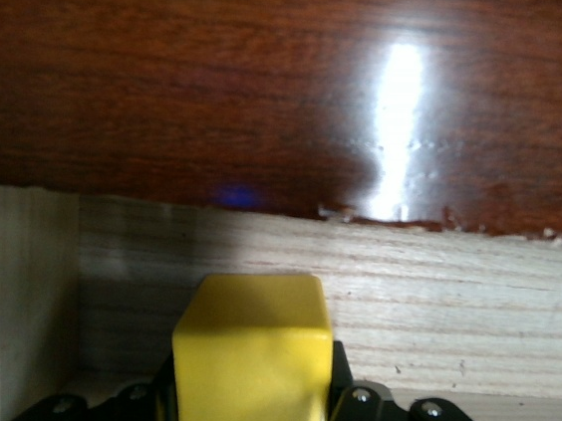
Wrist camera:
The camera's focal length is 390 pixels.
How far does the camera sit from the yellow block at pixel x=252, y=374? 4.6 inches
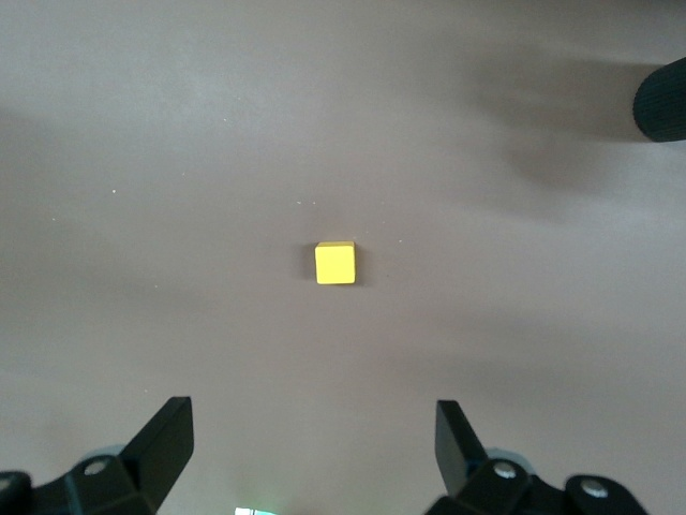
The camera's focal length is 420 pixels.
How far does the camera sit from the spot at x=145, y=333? 24.7 inches
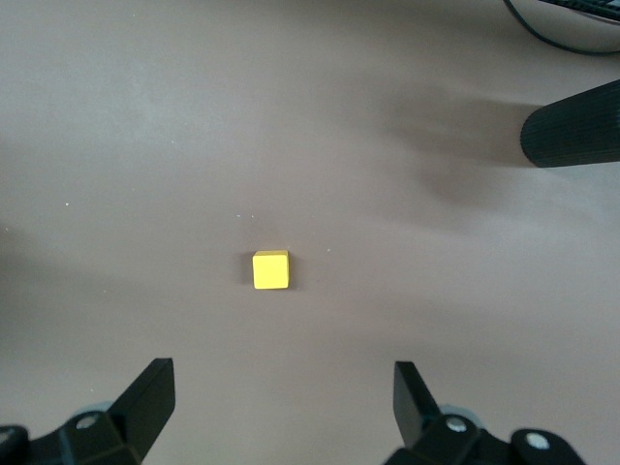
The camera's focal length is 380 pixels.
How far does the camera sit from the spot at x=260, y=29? 22.0 inches
